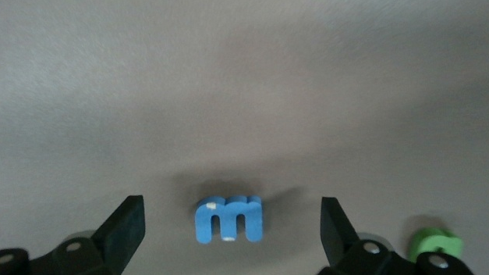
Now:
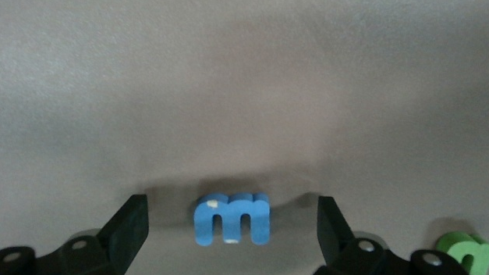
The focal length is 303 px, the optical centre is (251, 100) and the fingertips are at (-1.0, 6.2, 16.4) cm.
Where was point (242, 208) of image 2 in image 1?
[237, 209]
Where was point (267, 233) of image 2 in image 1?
[261, 232]
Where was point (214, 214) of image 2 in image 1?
[212, 215]
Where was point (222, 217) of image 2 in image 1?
[220, 217]
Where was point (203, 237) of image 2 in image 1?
[204, 236]
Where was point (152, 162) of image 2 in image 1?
[155, 164]
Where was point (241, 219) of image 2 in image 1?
[237, 219]
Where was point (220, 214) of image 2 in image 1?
[218, 215]
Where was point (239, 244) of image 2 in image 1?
[236, 241]
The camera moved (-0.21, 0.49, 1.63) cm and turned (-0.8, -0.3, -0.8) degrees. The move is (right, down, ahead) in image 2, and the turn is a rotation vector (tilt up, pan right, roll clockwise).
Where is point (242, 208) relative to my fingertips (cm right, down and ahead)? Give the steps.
Match in image 1: (237, 209)
Lens distortion: small
Corrected for the turn = (237, 209) rotated by (0.8, 0.3, 0.8) degrees = (237, 204)
Parallax in x = 237 − 242 = -5 px, too small to triangulate
Depth by eye ≈ 14.5 cm
Right of the camera = (x − centre x) × depth / focal length = (242 − 251) × 14.5 / 303 = -0.4 cm
Down from the camera = (y − centre y) × depth / focal length = (208 − 100) × 14.5 / 303 = 5.2 cm
Offset = (right, down, depth) − fingertips = (-0.4, 5.2, 14.5) − (-1.0, 6.2, 16.4) = (0.6, -1.0, -1.9) cm
Between the fingers? maybe
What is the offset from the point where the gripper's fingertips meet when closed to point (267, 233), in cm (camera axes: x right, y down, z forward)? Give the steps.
Match in image 1: (261, 232)
Lens distortion: small
Corrected for the turn = (261, 232) rotated by (0.8, 0.3, 0.8) degrees = (261, 227)
Parallax in x = 261 − 267 = -6 px, too small to triangulate
Depth by eye ≈ 14.7 cm
Right of the camera = (x − centre x) × depth / focal length = (267 − 251) × 14.7 / 303 = 0.8 cm
Down from the camera = (y − centre y) × depth / focal length = (233 − 100) × 14.7 / 303 = 6.5 cm
Offset = (right, down, depth) − fingertips = (0.8, 6.5, 14.7) − (-1.0, 6.2, 16.4) = (1.8, 0.3, -1.7) cm
Between the fingers? yes
